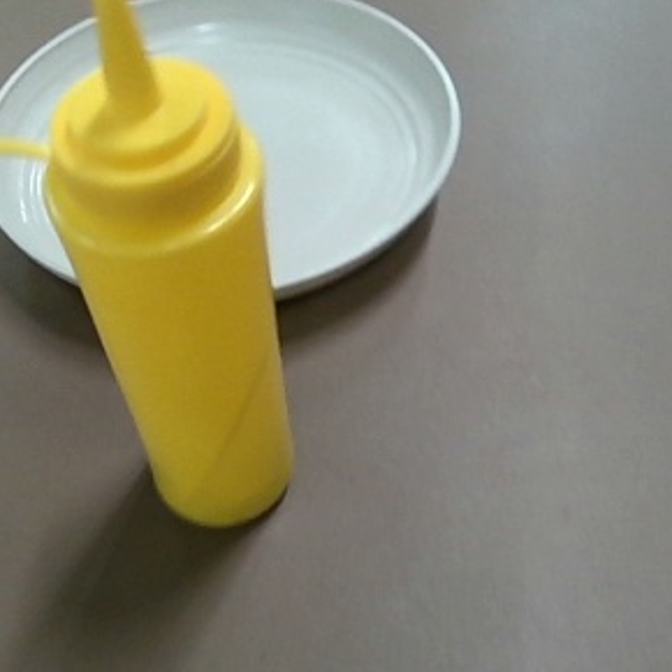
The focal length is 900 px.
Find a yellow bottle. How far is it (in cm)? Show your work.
Position in the image: (154, 161)
Endpoints: (67, 254), (263, 233)
Apparent size = sqrt((263 - 67)^2 + (254 - 233)^2) = 197 px
True size: about 4.1 cm
Distance from the camera = focal length * true size / apparent size = 900 * 4.1 / 197 = 18.7 cm
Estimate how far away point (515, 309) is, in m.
0.333
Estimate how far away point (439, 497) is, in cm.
29.1
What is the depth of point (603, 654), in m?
0.258
